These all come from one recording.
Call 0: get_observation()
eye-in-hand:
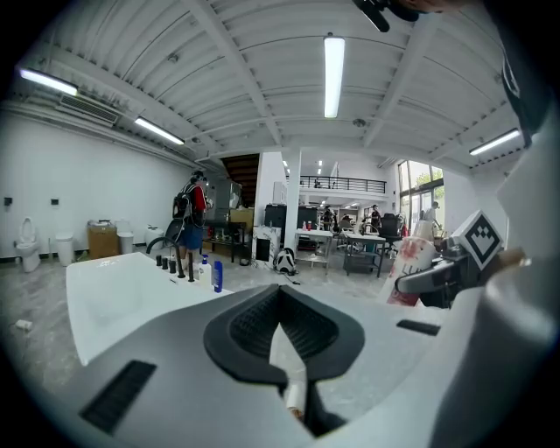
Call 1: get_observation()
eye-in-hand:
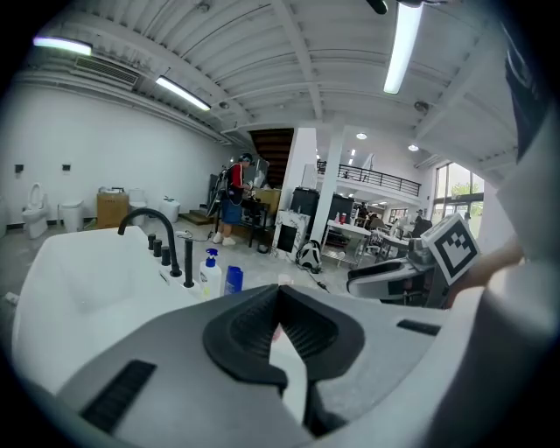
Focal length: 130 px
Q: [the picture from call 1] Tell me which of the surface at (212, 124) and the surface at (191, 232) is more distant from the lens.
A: The surface at (212, 124).
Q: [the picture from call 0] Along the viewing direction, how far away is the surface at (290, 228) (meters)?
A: 2.84m.
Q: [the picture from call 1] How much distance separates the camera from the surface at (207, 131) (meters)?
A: 2.93m.
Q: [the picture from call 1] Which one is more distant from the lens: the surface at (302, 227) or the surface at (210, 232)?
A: The surface at (210, 232).
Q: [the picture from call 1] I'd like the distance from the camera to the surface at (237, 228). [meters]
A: 3.08m.
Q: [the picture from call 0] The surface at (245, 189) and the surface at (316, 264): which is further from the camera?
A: The surface at (245, 189).
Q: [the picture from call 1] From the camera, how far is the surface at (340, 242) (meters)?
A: 2.54m.
